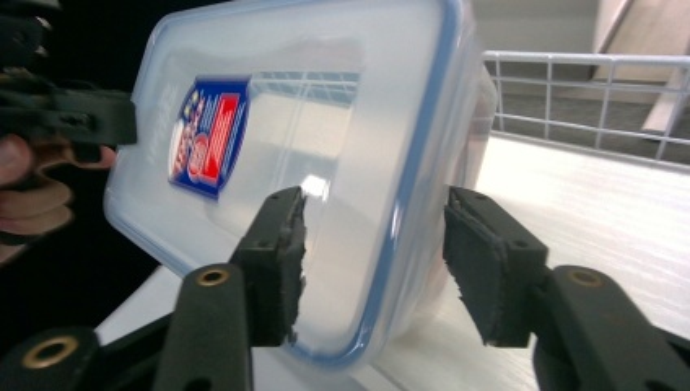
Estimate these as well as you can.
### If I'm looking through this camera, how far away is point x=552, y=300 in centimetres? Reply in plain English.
In camera coordinates, point x=552, y=300 has a depth of 6.5 cm.

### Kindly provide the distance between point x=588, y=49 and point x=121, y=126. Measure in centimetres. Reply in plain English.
Point x=588, y=49 and point x=121, y=126 sit about 169.5 cm from each other.

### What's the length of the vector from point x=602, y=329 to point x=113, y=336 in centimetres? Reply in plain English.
The vector from point x=602, y=329 to point x=113, y=336 has a length of 59.9 cm.

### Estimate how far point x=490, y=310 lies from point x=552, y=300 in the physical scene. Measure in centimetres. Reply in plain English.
Between point x=552, y=300 and point x=490, y=310, the distance is 1.4 cm.

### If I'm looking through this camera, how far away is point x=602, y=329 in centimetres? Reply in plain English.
In camera coordinates, point x=602, y=329 has a depth of 5.4 cm.

